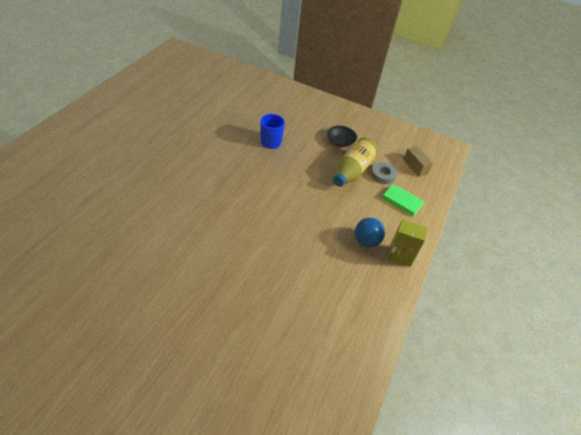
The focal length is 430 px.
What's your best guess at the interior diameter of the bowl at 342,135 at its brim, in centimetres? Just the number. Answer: 7.6
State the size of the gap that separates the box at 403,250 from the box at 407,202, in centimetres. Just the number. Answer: 10.9
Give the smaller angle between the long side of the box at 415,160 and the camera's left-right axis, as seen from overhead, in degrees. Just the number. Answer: 64
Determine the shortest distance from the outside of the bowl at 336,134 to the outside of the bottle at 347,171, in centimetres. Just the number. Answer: 1.3
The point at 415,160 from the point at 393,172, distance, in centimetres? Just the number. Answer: 7.3
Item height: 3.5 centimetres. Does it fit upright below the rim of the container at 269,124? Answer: yes
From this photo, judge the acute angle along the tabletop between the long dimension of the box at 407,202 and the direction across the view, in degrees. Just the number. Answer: 38
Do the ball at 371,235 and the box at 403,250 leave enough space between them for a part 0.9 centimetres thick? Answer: yes
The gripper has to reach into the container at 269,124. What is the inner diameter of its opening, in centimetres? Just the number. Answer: 5.5
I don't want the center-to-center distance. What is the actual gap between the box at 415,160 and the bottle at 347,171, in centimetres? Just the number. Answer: 8.2
